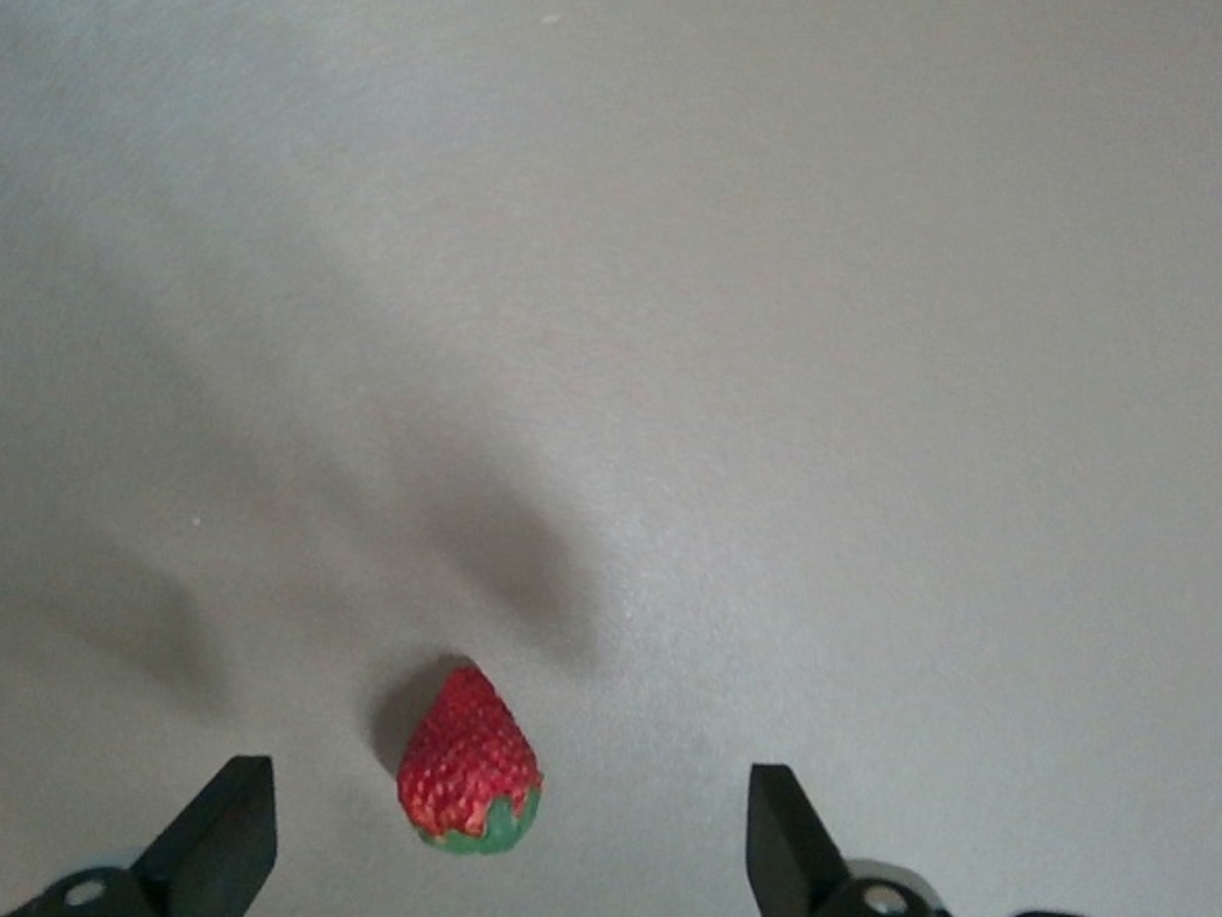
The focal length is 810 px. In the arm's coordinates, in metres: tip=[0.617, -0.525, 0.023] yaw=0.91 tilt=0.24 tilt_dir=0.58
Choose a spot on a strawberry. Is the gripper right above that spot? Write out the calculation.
Strawberry: at (470, 780)
Going straight down, the gripper lands at: (513, 808)
Error right in the picture ≈ -0.009 m
Error up in the picture ≈ 0.006 m
Picture right, in the arm's axes = (cos(yaw), sin(yaw)) = (cos(0.91), sin(0.91)) = (0.614, 0.790)
Picture up, in the arm's axes = (-sin(yaw), cos(yaw)) = (-0.790, 0.614)
Move = error right × picture right + error up × picture up = -0.009 × (0.614, 0.790) + 0.006 × (-0.790, 0.614) = (-0.010, -0.003) m
New position = tip + move = (0.617, -0.525) + (-0.010, -0.003) = (0.607, -0.528) m
Distance to move = √((-0.010)² + (-0.003)²) = 0.010 m
Lined up (within 0.02 m)? 0.010 < 0.02, so yes
